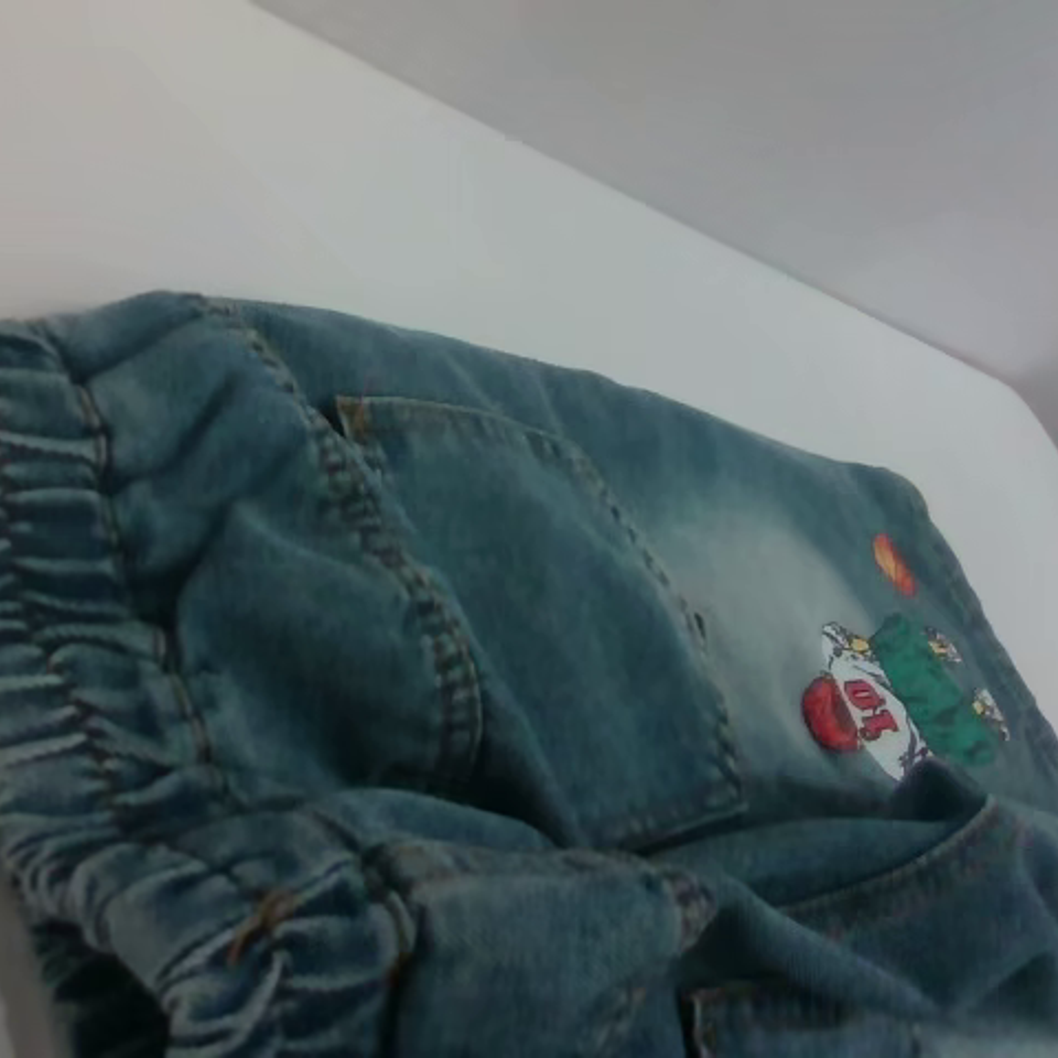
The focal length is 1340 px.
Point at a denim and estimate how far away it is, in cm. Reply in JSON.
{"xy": [430, 695], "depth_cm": 27.6}
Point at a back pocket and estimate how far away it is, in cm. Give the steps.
Location: (607, 748)
Opposite edges: (480, 412), (641, 844)
Span in pixels = √((641 - 480)² + (844 - 412)²) = 461 px
True span ≈ 12.6 cm
Depth = focal length · true span / span in pixels = 1340 · 12.6 / 461 = 36.6 cm
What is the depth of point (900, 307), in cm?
73.4
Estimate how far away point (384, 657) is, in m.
0.273
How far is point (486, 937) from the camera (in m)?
0.227
